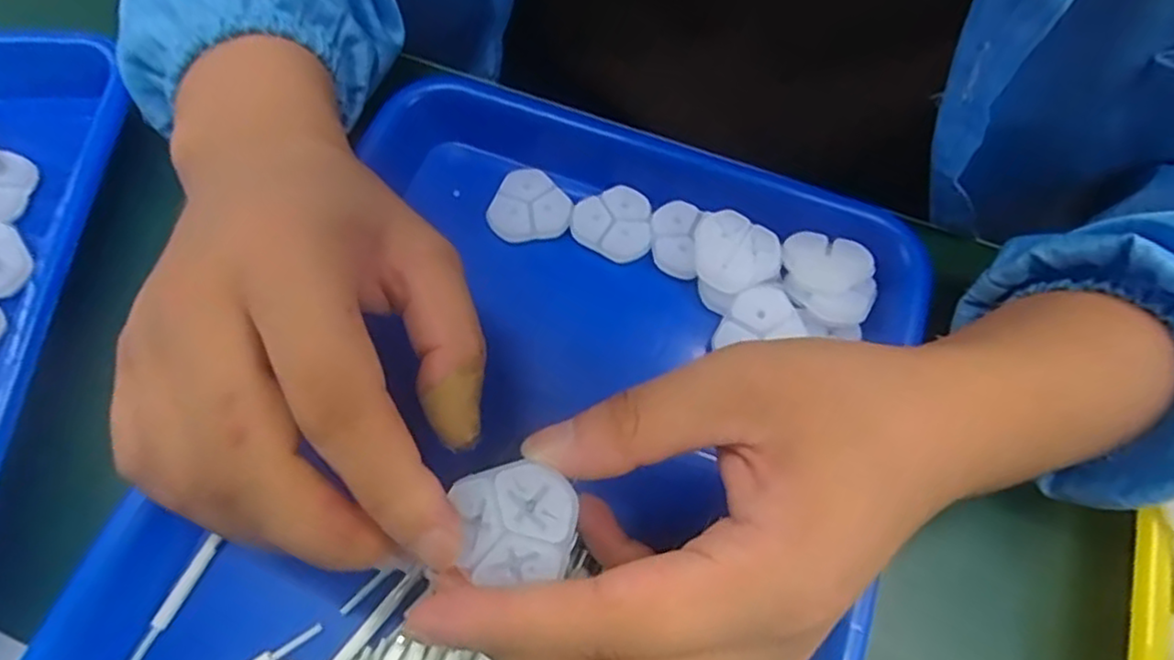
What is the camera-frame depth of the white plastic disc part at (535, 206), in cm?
31.1
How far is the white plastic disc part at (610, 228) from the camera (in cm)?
30.8
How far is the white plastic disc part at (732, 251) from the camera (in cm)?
29.2
